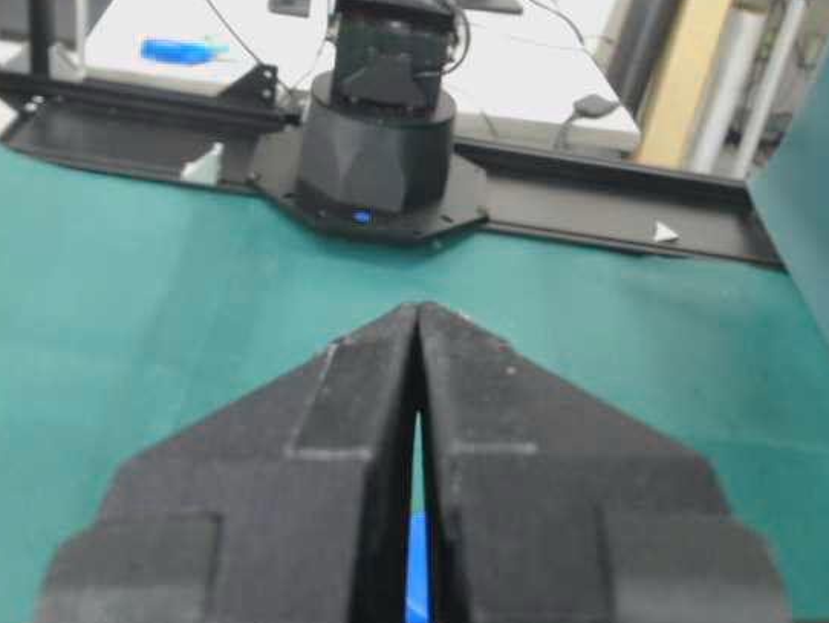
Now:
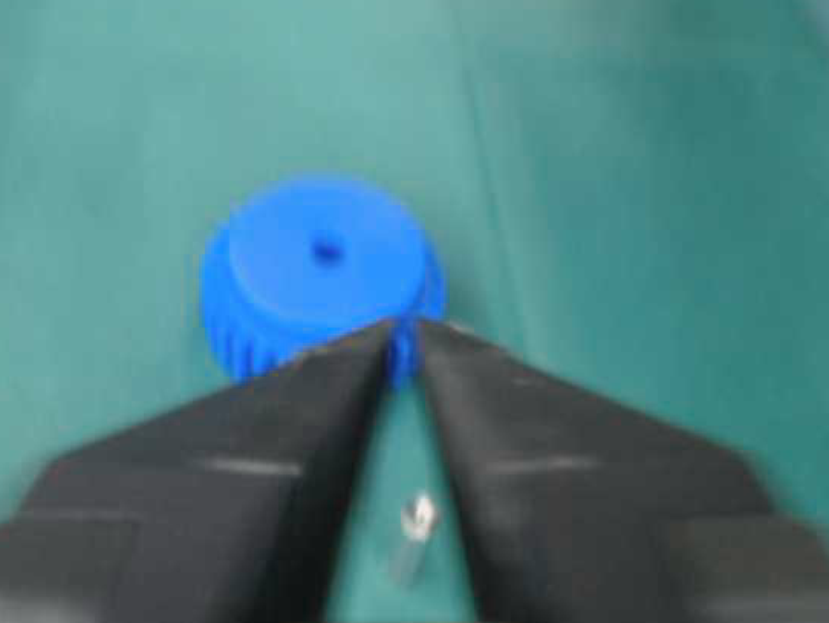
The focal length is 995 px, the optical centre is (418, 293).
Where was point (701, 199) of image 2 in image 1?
[796, 551]
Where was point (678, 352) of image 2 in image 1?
out of view
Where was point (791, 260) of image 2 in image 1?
out of view
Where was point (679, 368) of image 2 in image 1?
out of view
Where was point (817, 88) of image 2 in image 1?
out of view
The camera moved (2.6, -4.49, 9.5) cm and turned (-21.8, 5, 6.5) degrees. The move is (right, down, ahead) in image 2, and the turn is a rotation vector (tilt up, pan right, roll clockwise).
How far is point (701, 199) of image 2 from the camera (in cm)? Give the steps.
Same point in image 1: (796, 551)
Lens distortion: small
Without the rotation = (796, 551) rotated by (21.8, -5, -6.5) degrees = (698, 127)
Disparity in y = 127 − 199 = -72 px
Pixels from centre = 127 − 293 = -166 px
Depth = (focal length × move down − pixels from centre × move ahead) ÷ disparity = (995 × (-4.49) − (-166) × 9.5) ÷ (-72) = (-4467.55 − (-1577)) ÷ (-72) = -2890.55 ÷ (-72) = 40.1 cm
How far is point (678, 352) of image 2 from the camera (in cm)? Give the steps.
Same point in image 1: out of view, so can't triangulate
Estimated depth ≈ 35.2 cm
